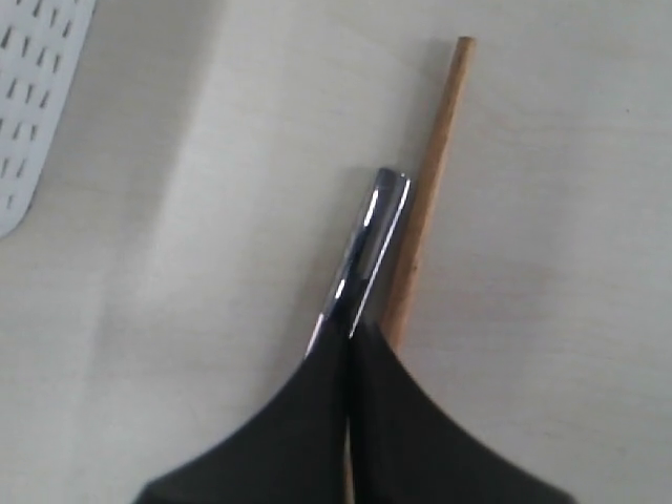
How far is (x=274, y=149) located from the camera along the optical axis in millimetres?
139

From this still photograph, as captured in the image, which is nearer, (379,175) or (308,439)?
(308,439)

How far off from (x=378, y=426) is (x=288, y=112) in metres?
0.09

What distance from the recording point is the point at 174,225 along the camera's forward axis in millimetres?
137

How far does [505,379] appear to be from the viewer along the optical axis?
145 millimetres

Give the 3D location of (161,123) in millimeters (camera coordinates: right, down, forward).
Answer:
(-46, -29, 137)

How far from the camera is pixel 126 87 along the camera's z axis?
0.446 feet

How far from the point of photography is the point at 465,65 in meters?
0.14

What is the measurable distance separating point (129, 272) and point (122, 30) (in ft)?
0.21

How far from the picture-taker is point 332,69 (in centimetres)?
13.9

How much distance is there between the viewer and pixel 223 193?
0.454ft

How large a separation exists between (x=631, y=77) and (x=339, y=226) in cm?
9.1

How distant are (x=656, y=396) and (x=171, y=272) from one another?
0.14 m

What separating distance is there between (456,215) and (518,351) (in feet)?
0.14

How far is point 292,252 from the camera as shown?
14.0 centimetres

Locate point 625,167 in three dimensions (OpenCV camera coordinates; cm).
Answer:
(8.1, -1.8, 14.5)

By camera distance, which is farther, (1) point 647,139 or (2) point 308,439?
(1) point 647,139

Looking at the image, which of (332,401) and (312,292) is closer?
(332,401)

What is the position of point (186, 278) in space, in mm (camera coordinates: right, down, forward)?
(-40, 12, 138)

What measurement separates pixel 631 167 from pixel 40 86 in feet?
0.50

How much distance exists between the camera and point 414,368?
0.469ft
